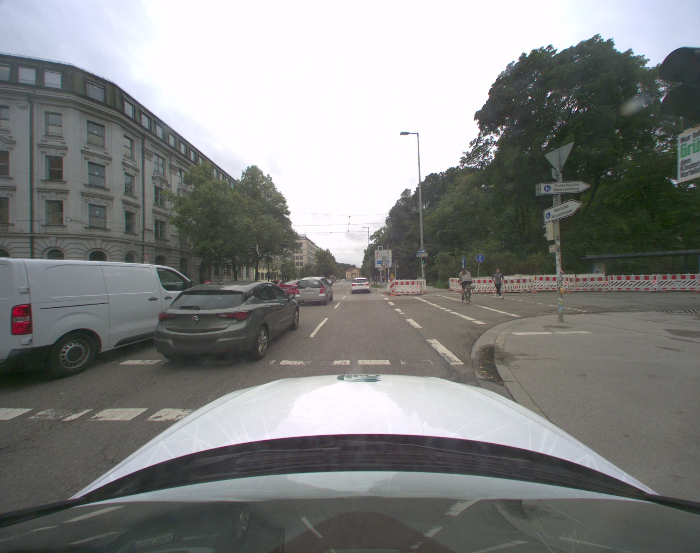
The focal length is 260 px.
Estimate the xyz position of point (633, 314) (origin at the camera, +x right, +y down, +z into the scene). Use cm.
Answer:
(986, 137, 925)

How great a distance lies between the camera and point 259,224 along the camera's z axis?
33668 millimetres

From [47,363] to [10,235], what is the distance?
33262mm

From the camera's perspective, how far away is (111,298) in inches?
188

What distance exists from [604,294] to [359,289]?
1645 cm

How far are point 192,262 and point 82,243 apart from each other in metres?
13.9

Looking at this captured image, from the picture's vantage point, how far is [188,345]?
3.85m

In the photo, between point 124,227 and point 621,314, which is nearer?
point 621,314

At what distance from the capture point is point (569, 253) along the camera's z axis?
24.8 metres

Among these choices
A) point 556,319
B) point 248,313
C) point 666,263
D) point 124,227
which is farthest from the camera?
point 124,227

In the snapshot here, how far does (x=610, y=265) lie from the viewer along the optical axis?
2398cm

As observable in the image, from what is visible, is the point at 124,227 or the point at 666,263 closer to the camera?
the point at 666,263

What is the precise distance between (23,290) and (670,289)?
26.9 meters

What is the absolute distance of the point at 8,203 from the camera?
26289mm

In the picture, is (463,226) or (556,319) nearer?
(556,319)

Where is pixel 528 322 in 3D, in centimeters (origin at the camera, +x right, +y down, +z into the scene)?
(544, 147, 821)

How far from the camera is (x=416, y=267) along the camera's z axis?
3934 cm

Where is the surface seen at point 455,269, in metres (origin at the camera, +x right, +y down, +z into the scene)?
(11.18, -0.64, 29.06)

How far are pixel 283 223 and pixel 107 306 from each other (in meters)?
39.4

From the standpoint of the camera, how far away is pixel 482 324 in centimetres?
799

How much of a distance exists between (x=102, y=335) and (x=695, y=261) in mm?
36659

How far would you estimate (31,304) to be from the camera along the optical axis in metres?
3.65

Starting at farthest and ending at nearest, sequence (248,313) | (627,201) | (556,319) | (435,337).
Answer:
(627,201)
(556,319)
(435,337)
(248,313)
